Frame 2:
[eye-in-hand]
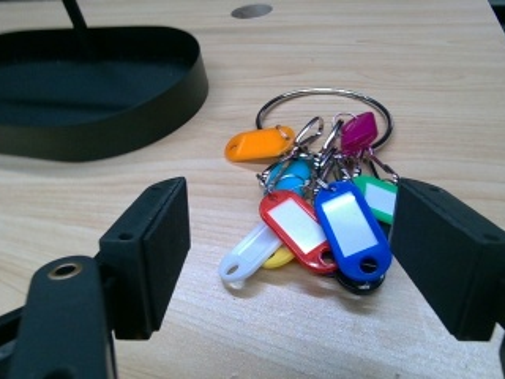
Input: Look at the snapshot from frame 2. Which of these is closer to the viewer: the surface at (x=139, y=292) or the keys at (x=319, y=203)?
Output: The surface at (x=139, y=292)
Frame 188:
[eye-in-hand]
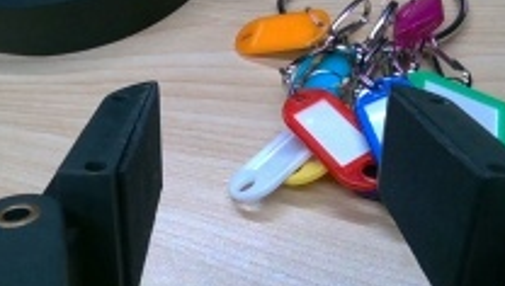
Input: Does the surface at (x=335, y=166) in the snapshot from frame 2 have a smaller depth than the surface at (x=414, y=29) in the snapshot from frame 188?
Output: Yes
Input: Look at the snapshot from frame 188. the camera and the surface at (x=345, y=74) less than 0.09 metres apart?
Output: No
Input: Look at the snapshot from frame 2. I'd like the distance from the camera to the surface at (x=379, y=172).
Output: 0.188 metres
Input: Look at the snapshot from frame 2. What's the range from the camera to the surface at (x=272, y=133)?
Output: 0.203 metres
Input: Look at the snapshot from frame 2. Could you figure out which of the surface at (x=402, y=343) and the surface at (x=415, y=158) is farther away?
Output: The surface at (x=415, y=158)
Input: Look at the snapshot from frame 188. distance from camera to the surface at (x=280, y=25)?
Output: 0.234 metres
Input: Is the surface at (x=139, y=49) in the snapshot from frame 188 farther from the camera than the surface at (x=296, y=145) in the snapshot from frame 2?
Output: Yes
